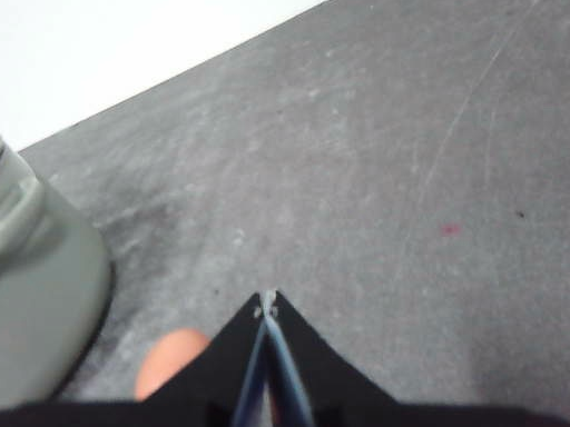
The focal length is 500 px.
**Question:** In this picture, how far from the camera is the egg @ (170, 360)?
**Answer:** 8.0 inches.

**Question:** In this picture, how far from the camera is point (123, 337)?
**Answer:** 14.1 inches.

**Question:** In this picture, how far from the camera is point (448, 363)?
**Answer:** 9.2 inches.

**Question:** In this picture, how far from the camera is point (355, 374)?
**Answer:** 3.5 inches.

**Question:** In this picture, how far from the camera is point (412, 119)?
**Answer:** 15.4 inches.

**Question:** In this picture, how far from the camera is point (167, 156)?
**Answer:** 22.4 inches.

